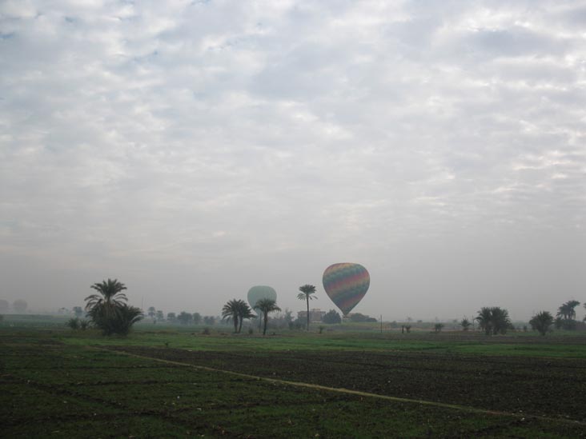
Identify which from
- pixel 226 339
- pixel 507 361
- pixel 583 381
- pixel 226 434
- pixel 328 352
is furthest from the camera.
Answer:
pixel 226 339

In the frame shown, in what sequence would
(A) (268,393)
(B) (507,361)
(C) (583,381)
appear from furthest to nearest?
(B) (507,361) > (C) (583,381) > (A) (268,393)

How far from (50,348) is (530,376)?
39.3 metres

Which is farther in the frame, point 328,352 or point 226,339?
point 226,339

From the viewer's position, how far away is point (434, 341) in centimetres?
7712

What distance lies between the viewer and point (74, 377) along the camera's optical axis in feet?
79.0

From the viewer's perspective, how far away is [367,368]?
1293 inches

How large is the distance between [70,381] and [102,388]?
282 cm

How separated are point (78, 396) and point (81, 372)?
8.33 metres

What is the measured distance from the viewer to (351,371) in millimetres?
30703

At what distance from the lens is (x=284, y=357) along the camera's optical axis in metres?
42.0

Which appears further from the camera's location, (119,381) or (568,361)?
(568,361)

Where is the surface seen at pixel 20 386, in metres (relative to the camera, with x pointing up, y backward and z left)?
(-7.21, -20.80, 11.74)

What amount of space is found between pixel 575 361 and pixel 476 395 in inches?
927

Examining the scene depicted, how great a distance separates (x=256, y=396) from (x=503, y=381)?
48.0 ft

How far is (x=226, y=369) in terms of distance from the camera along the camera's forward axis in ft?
102

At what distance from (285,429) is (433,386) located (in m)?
12.1

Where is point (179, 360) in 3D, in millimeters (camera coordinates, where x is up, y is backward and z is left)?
(-10599, -36312, 8522)

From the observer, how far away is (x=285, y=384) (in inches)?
952

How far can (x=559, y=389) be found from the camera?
23266 mm

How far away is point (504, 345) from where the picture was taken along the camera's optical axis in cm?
6284

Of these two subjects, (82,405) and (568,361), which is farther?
(568,361)

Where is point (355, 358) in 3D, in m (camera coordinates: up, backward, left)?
(-11.89, -41.22, -5.37)
